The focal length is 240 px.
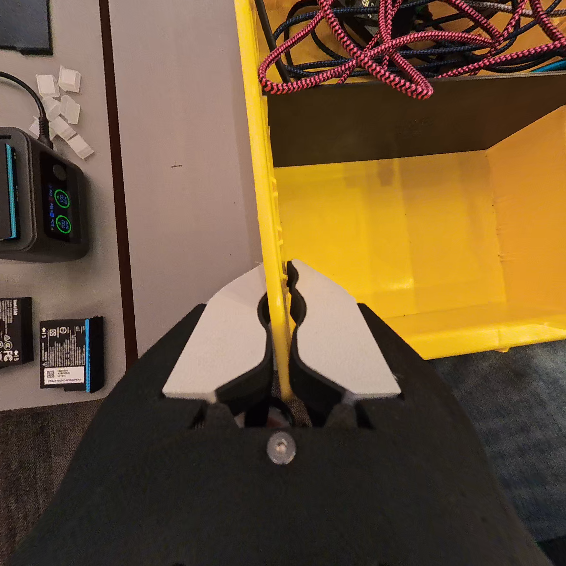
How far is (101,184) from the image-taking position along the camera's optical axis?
0.624ft

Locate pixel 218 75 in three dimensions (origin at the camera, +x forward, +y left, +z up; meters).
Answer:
(0.190, 0.051, 0.166)

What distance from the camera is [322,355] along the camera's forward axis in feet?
0.238

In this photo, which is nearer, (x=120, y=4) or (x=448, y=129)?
(x=448, y=129)

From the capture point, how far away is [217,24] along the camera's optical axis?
0.191 meters

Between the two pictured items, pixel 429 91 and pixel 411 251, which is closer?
pixel 429 91

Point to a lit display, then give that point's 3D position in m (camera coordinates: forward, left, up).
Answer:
[58,208], at (0.161, 0.152, 0.050)

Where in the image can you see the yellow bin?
[260,189]

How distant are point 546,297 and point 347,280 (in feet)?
0.462

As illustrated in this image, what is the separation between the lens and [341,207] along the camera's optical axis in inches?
7.46

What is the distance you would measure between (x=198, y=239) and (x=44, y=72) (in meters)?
0.181

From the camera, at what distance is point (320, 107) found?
12.7 cm

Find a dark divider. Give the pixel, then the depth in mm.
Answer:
[398,122], 147 mm

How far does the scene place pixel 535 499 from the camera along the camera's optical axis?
198mm

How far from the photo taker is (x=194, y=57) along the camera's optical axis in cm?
18.9

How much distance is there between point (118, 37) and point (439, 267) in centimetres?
30.9

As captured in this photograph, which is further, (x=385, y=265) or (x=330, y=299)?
(x=385, y=265)

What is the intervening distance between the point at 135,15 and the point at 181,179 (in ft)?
0.429

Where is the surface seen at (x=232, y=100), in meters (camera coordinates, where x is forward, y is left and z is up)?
(0.190, 0.040, 0.147)

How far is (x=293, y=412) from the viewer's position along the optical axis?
0.624 ft
